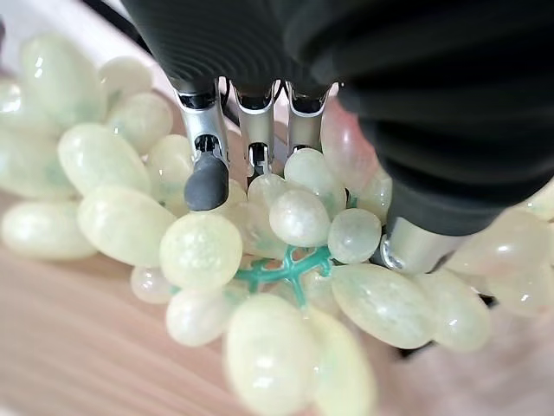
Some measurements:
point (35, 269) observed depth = 11cm.
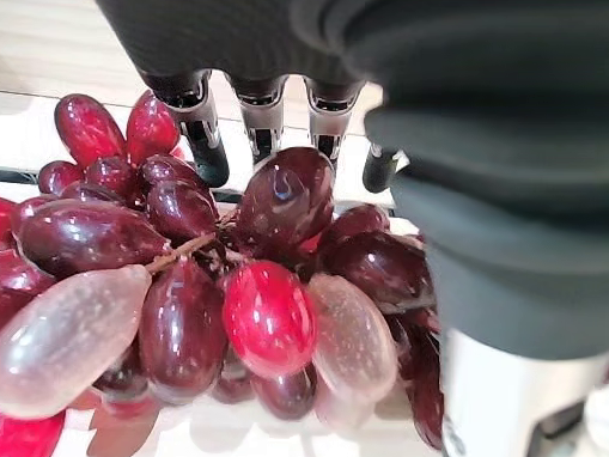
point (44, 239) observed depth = 9cm.
